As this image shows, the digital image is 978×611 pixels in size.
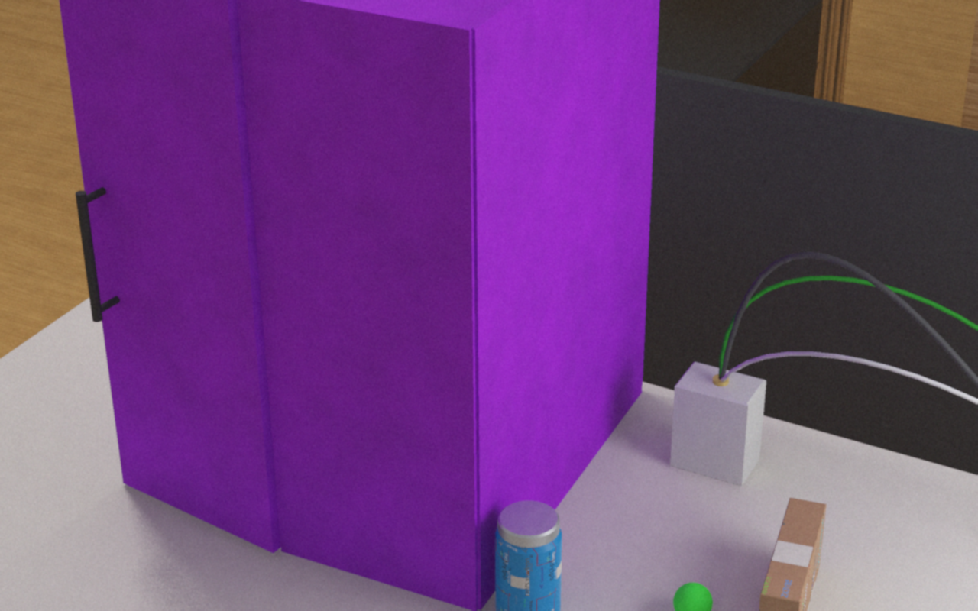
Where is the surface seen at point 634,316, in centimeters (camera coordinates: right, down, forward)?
(16.9, 1.3, 210.7)

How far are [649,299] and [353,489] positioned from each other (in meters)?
0.753

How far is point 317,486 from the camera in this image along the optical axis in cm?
186.6

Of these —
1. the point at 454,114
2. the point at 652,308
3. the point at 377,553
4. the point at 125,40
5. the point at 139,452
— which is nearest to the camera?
the point at 454,114

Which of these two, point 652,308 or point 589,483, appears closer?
point 589,483

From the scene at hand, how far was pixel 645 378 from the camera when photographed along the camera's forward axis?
8.344 feet

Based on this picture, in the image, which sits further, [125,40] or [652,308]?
[652,308]

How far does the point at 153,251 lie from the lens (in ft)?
6.001

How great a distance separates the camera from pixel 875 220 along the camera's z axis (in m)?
2.255

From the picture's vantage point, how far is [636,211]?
79.86 inches

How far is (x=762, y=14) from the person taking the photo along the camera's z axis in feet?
10.619

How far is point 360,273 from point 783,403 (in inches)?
36.21

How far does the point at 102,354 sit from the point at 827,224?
928 mm

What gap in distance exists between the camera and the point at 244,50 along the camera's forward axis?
5.393ft

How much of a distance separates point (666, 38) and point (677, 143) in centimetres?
83.8

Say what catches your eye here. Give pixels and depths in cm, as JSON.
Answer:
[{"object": "jar", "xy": [528, 557], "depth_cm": 177.2}]

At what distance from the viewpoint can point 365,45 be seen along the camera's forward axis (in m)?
1.583

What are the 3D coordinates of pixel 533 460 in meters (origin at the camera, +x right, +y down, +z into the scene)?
(0.047, 0.162, 1.898)
